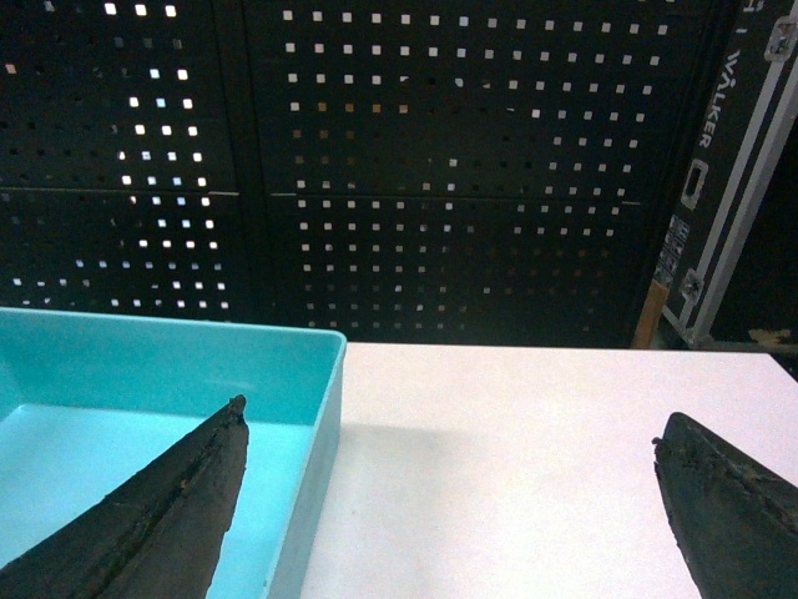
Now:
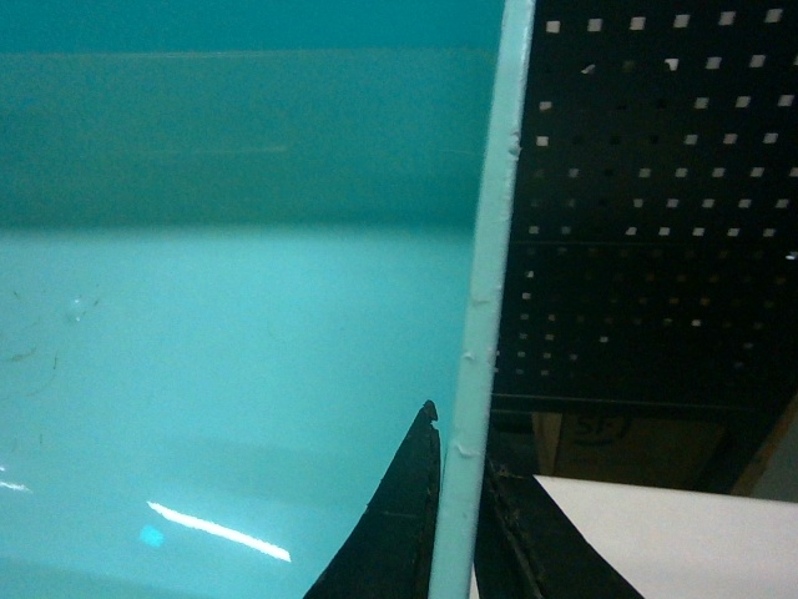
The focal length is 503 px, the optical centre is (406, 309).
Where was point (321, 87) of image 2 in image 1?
out of view
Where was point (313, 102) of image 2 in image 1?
out of view
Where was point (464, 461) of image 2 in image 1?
moved
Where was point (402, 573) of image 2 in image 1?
on the gripper
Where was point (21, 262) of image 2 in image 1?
out of view
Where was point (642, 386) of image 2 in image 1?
[538, 327]
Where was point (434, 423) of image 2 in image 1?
on the gripper
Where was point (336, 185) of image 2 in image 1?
out of view
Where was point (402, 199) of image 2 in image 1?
out of view
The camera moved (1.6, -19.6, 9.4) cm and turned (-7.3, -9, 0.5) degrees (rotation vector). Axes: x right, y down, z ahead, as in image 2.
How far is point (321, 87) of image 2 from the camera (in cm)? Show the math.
Match in image 1: out of view, so can't triangulate
Depth by eye ≈ 17.8 cm
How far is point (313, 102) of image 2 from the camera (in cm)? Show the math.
Match in image 1: out of view, so can't triangulate
Depth by eye ≈ 17.8 cm
